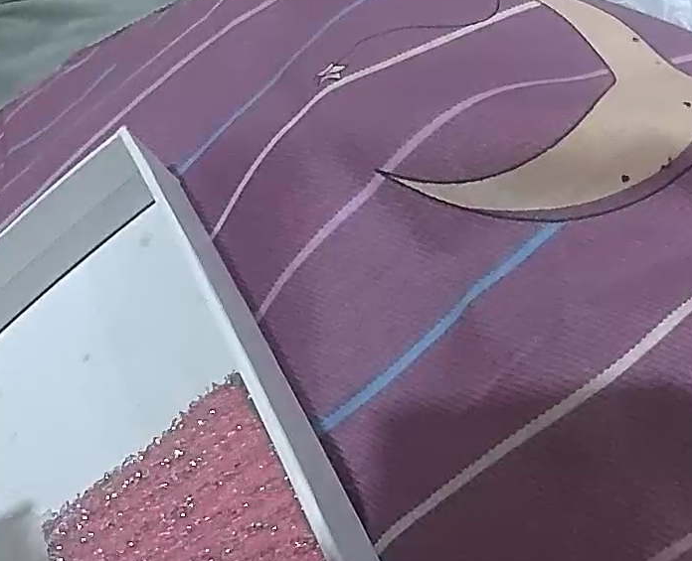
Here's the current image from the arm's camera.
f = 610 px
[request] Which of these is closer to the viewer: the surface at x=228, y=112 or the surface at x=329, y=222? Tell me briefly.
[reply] That's the surface at x=329, y=222.
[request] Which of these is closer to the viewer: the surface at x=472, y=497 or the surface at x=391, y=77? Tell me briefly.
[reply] That's the surface at x=472, y=497.
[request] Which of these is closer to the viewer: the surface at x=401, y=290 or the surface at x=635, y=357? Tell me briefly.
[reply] That's the surface at x=635, y=357.
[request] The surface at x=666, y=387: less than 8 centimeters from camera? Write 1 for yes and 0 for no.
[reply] 0
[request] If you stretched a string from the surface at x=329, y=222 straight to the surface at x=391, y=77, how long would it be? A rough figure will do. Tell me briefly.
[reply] They're about 6 centimeters apart.
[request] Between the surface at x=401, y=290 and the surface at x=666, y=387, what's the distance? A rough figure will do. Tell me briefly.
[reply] My estimate is 8 centimeters.
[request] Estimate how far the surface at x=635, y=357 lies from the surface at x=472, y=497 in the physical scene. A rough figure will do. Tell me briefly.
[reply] Close to 5 centimeters.
